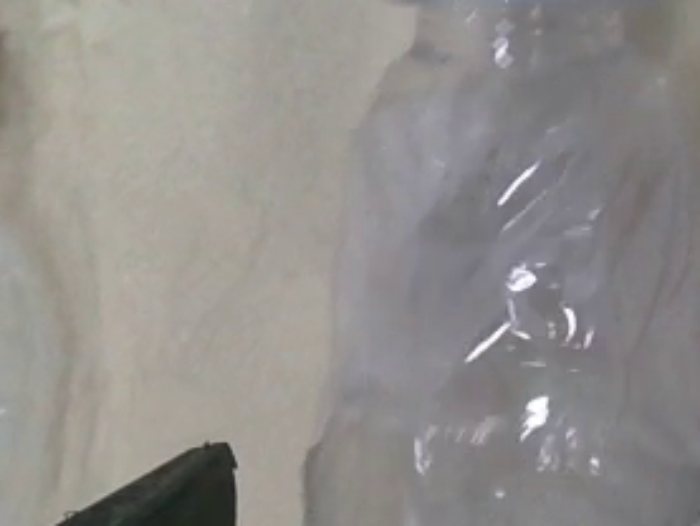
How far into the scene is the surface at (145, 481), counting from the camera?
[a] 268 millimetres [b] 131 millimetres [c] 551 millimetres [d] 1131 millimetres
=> [b]
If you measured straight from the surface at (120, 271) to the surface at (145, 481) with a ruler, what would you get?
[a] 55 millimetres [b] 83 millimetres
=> [b]
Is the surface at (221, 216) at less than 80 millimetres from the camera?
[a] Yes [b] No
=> [b]
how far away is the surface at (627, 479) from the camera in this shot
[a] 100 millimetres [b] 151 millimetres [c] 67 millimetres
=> [b]
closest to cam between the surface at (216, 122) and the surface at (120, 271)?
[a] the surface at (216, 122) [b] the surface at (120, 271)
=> [a]
